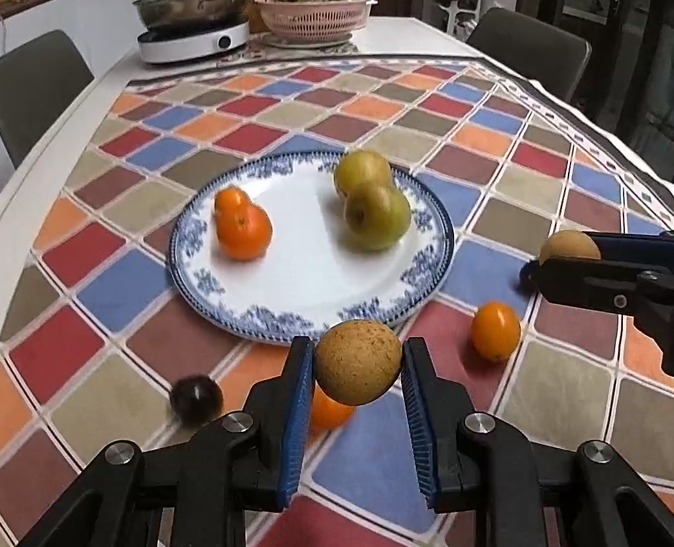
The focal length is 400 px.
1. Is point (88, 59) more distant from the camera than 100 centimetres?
Yes.
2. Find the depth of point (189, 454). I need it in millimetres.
70 millimetres.
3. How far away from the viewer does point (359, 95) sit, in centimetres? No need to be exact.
53 centimetres.
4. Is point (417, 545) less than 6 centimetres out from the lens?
No.
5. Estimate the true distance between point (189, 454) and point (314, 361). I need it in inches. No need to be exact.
2 inches.
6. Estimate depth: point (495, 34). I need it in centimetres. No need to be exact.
77 centimetres.
